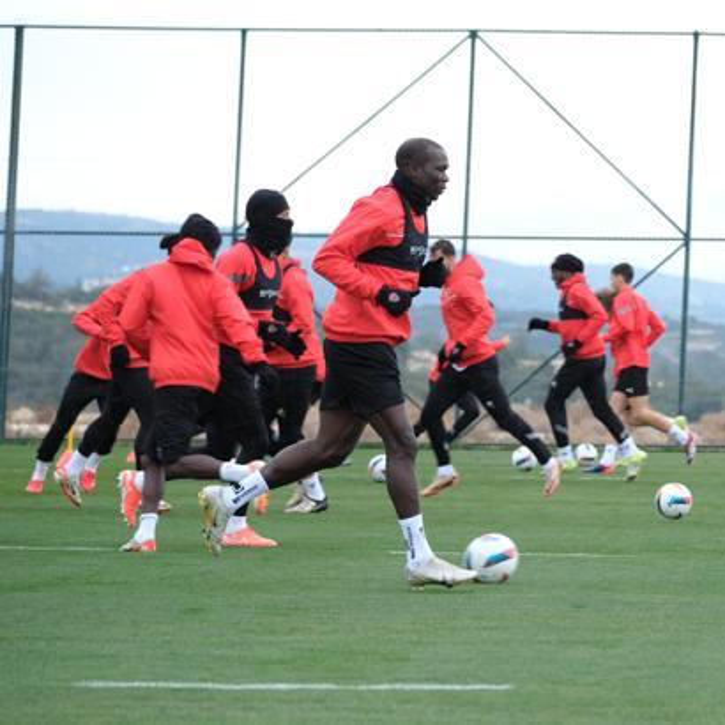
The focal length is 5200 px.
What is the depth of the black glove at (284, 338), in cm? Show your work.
Opposite edges: (257, 332), (305, 343)
Physical span parallel to the image plane ≈ 25.1 cm
Span in pixels = sqrt((305 - 257)^2 + (343 - 332)^2) = 49 px
Distance from the camera = focal length * physical span / span in pixels = 5200 * 25.1 / 49 = 2663.7 cm
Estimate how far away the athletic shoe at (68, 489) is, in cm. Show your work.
Opposite edges: (65, 471), (78, 508)
Physical span parallel to the image plane ≈ 24.8 cm
Span in pixels = sqrt((78 - 65)^2 + (508 - 471)^2) = 39 px
Distance from the camera = focal length * physical span / span in pixels = 5200 * 24.8 / 39 = 3306.7 cm
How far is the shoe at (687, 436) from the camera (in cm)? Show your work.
Opposite edges: (677, 415), (691, 463)
Physical span parallel to the image plane ≈ 44.0 cm
Span in pixels = sqrt((691 - 677)^2 + (463 - 415)^2) = 50 px
Distance from the camera = focal length * physical span / span in pixels = 5200 * 44.0 / 50 = 4576.0 cm
